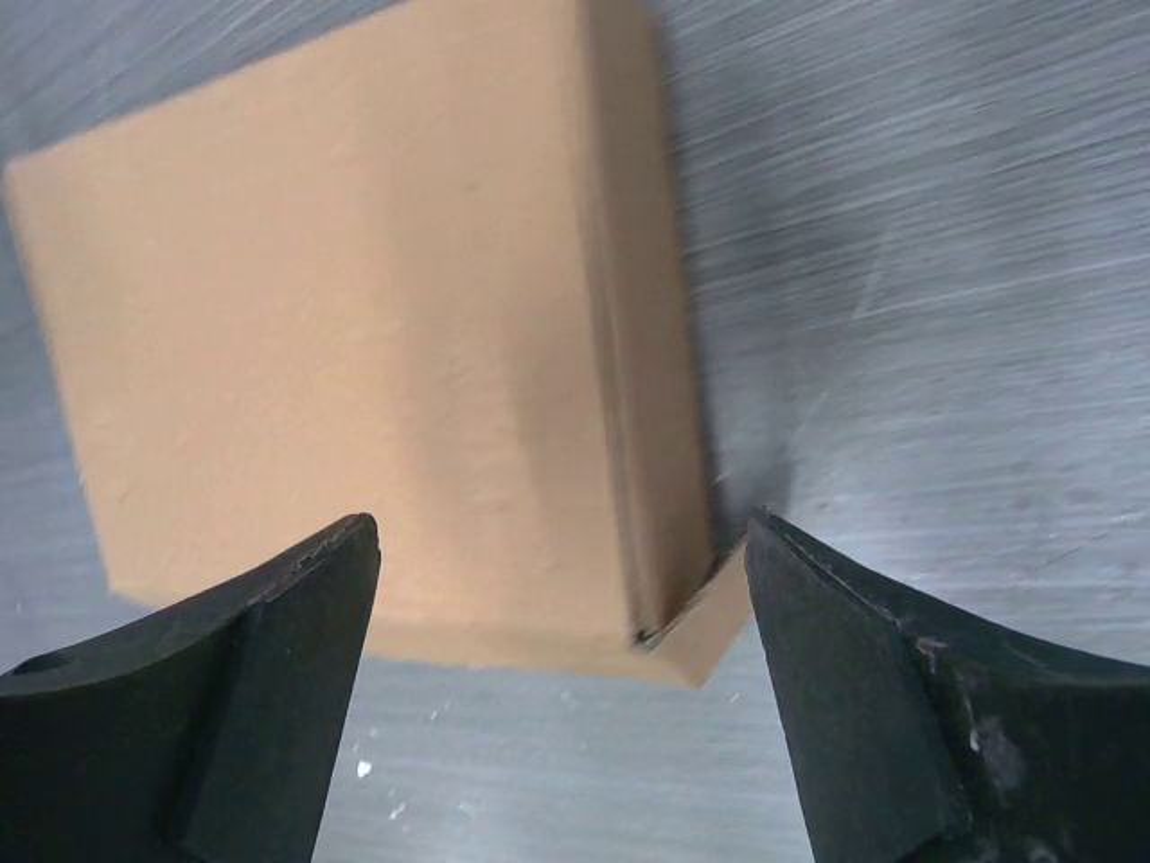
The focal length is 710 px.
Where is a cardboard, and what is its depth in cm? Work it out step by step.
Location: (369, 274)
Endpoints: (317, 41), (420, 659)
Size in the image = √((420 − 317)² + (659 − 41)²) = 627 px
Physical size ≈ 19.5 cm
Depth = focal length × physical size ÷ size in the image = 710 × 19.5 ÷ 627 = 22.1 cm
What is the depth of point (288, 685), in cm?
10.3
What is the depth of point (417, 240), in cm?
20.2
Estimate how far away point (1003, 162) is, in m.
0.189
